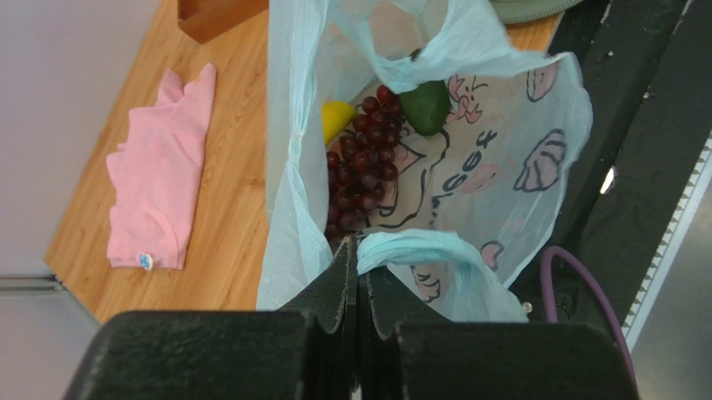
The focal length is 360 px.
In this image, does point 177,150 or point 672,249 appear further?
point 177,150

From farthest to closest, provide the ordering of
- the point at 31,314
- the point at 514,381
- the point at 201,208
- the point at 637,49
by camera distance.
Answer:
1. the point at 31,314
2. the point at 201,208
3. the point at 637,49
4. the point at 514,381

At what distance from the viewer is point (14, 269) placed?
66.6cm

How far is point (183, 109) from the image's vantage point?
563 millimetres

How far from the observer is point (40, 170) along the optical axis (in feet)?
2.106

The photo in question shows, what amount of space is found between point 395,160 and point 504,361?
381 millimetres

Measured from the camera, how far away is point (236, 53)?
575 millimetres

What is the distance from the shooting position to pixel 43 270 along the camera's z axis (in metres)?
0.700

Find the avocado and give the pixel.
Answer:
[428,109]

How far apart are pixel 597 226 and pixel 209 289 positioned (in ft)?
1.550

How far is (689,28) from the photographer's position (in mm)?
322

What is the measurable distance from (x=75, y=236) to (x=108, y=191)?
11.1cm

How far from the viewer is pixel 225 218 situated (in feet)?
1.696

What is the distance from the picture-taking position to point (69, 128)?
25.76 inches

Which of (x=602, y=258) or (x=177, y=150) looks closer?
(x=602, y=258)

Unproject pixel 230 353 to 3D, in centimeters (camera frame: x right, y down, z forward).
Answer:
(-1.2, 1.3, 3.2)

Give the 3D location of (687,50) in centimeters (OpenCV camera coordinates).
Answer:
(29.1, -13.7, 32.0)

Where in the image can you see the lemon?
[337,119]

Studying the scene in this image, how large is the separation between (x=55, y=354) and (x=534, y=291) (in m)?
0.700

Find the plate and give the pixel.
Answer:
(534, 7)

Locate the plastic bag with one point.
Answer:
(534, 150)
